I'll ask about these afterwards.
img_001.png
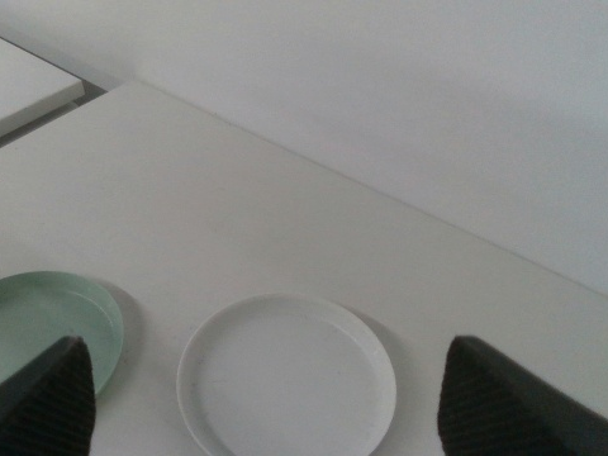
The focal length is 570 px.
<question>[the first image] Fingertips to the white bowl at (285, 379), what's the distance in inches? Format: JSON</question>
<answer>{"estimate_in": 16.5}</answer>
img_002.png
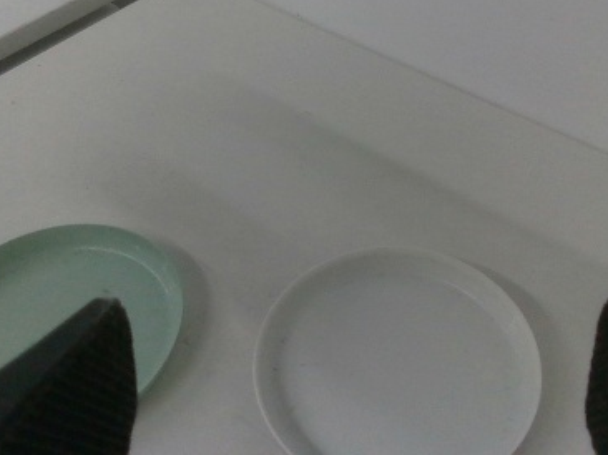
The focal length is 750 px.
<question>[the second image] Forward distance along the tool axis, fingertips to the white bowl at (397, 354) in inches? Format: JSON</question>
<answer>{"estimate_in": 13.6}</answer>
